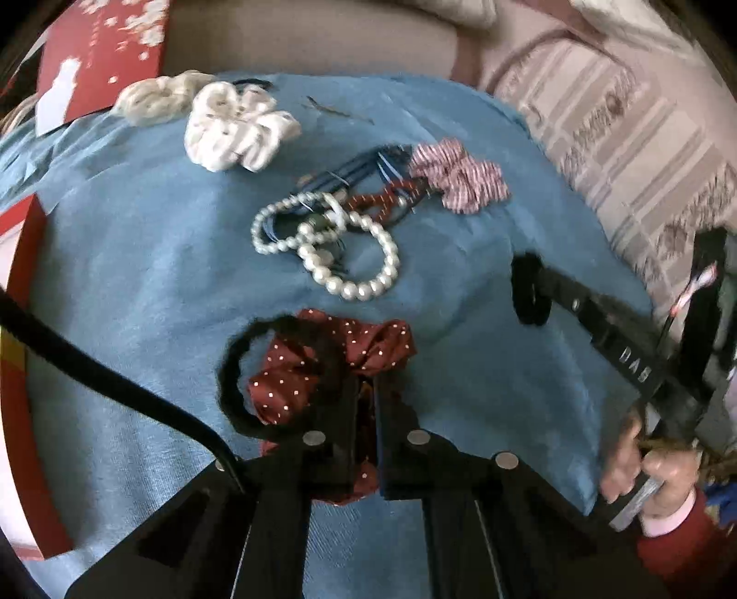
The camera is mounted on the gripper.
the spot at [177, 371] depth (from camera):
11.6 centimeters
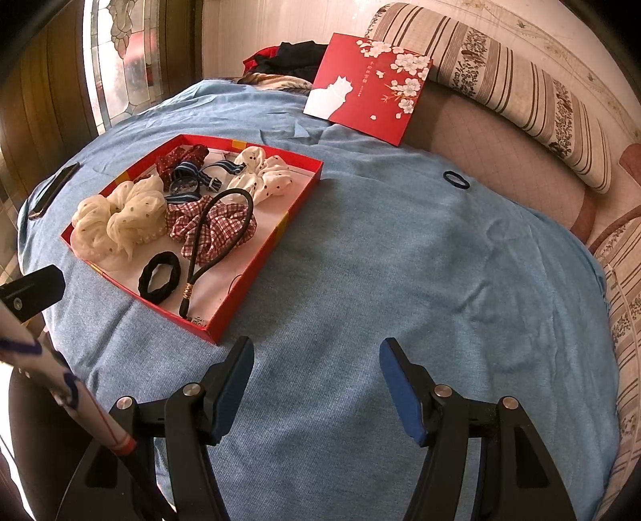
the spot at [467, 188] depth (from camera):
38.8 centimeters
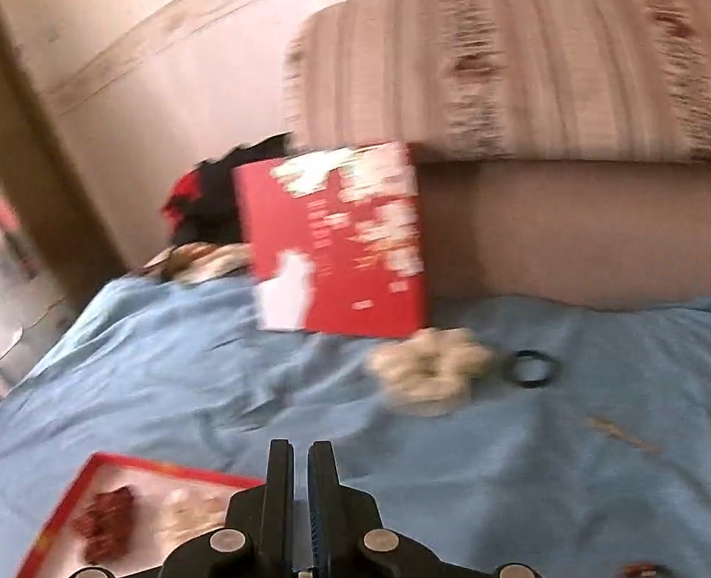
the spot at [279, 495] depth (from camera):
8.8 centimeters
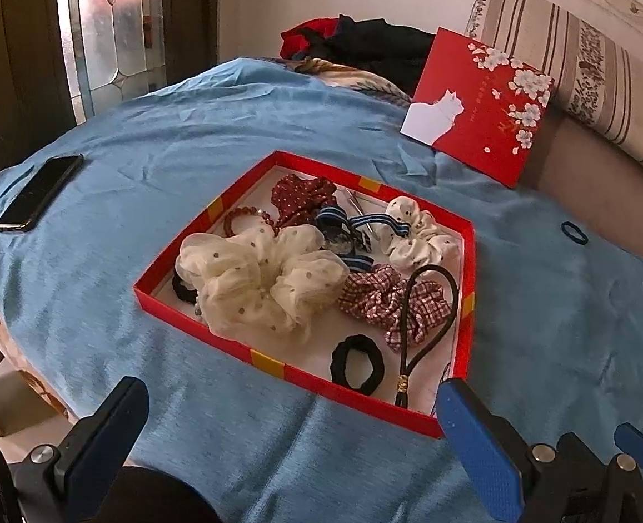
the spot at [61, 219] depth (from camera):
31.6 centimeters
